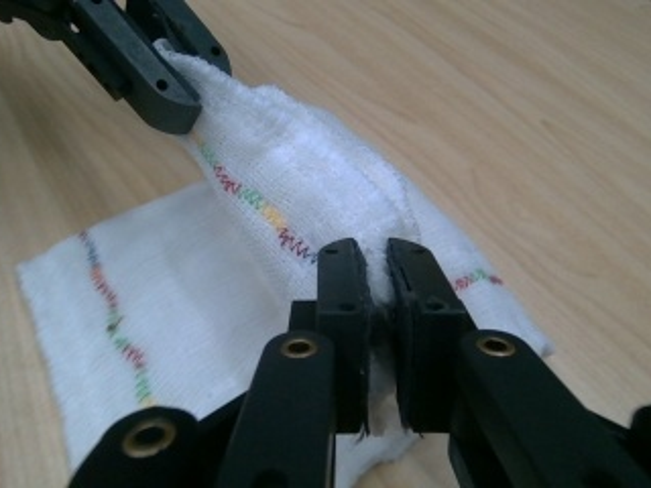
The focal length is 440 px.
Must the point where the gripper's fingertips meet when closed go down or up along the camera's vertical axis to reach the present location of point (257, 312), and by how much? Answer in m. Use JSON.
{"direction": "down", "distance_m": 0.021}

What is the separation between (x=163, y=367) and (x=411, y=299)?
0.402 ft

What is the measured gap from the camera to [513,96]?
261 mm

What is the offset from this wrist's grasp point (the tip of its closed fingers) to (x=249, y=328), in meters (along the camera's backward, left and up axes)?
(-0.063, 0.041, -0.027)

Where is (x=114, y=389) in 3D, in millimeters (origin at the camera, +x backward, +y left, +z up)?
(-162, 76, -53)

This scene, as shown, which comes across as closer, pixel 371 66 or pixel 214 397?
pixel 214 397

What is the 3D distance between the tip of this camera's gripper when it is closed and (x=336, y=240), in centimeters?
1.9

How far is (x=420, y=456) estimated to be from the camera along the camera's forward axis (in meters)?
0.151

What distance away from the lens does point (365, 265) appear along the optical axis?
9.4 cm

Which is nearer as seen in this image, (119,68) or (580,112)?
(119,68)

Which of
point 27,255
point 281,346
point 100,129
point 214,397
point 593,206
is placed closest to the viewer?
point 281,346

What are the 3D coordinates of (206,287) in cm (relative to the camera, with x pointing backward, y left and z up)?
(-18.5, 4.9, -1.8)

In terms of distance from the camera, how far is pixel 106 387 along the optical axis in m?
0.162

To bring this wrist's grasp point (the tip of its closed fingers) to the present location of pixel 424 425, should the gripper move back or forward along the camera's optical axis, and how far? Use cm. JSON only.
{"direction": "back", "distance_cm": 3.6}

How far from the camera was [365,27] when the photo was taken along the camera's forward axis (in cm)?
29.9

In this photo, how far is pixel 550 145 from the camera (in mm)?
238

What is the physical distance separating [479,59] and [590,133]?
8.4 cm

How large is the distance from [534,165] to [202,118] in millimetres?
176

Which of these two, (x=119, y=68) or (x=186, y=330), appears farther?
(x=186, y=330)

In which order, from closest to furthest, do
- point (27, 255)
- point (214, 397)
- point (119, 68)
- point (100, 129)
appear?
1. point (119, 68)
2. point (214, 397)
3. point (27, 255)
4. point (100, 129)

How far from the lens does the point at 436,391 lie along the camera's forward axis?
0.244 ft

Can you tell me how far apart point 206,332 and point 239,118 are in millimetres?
89

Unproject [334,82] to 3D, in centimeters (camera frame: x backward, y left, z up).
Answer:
(-26.5, -0.6, 9.7)

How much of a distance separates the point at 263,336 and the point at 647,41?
0.329 m

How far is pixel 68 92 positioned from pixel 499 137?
24.5 cm

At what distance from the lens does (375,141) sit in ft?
0.778

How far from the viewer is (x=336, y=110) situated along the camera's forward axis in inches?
9.83
